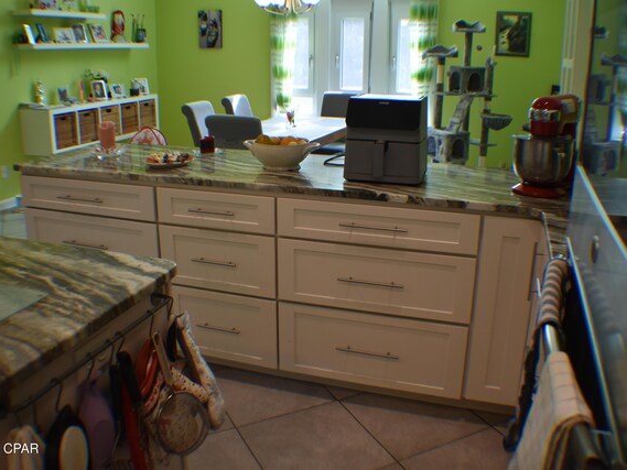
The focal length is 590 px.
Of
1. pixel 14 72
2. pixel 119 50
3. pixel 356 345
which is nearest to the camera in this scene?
pixel 356 345

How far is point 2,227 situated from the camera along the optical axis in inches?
186

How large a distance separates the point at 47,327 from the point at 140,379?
233 mm

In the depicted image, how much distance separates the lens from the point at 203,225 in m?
2.40

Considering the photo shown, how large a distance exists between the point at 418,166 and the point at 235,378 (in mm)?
1187

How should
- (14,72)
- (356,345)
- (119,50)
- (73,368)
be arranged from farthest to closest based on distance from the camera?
(119,50) → (14,72) → (356,345) → (73,368)

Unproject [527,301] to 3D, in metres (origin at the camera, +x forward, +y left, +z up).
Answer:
(2.11, -0.76, -0.24)

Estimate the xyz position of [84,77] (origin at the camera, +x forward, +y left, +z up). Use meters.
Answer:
(6.06, 2.36, 1.62)

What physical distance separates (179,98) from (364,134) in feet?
18.4

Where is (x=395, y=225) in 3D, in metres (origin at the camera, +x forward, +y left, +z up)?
(2.16, -0.30, 0.04)

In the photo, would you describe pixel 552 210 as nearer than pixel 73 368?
No

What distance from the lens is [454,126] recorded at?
4319mm

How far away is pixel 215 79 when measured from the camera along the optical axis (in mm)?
7169

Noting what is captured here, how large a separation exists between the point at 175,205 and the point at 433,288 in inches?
42.6

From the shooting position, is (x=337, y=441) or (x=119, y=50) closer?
(x=337, y=441)

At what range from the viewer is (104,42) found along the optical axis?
239 inches

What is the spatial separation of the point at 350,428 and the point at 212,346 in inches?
27.8

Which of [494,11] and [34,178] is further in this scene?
[494,11]

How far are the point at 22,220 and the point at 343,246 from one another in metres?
3.69

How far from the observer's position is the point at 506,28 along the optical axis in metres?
6.13

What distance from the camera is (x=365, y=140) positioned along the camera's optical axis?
7.38 feet

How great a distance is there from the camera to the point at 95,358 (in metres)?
1.23

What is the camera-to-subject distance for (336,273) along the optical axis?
2.28 m
